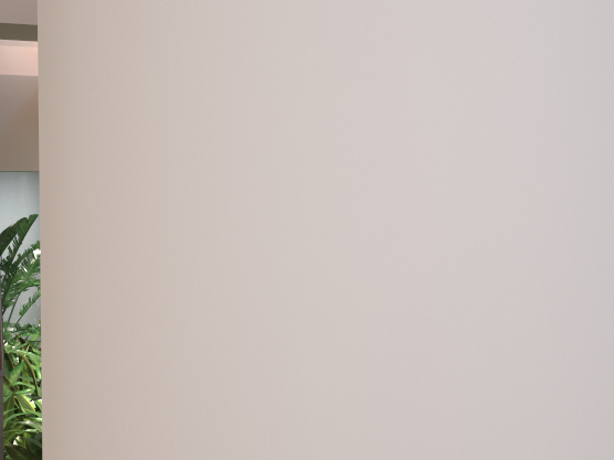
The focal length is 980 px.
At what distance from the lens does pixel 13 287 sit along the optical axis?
714cm

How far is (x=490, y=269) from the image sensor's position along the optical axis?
1.03ft

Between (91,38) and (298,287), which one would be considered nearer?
(298,287)

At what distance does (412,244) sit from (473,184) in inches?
1.1

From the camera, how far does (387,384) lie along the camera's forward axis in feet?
1.03

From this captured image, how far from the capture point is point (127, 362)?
0.35 meters

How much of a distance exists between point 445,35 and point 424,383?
113mm

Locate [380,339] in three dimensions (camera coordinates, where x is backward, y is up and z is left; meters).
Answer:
(-0.31, -0.04, -0.02)

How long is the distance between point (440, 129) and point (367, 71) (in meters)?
0.03

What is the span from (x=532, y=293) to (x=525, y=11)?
92mm

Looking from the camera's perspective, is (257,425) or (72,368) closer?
(257,425)

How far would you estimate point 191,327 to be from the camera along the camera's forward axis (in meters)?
0.33

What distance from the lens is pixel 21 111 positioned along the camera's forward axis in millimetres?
8452

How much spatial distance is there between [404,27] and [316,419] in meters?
0.13

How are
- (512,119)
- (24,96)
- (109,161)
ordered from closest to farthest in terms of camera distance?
(512,119)
(109,161)
(24,96)

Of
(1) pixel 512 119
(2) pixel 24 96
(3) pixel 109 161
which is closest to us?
(1) pixel 512 119

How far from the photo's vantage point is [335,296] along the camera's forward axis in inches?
12.4

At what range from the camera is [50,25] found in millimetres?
407

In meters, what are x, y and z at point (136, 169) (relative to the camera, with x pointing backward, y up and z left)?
(-0.35, 0.02, 0.06)

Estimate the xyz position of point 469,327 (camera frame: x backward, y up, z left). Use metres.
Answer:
(-0.31, -0.03, -0.05)

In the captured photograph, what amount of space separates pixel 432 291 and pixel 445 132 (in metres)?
0.05

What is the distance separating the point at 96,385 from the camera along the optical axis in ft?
1.20
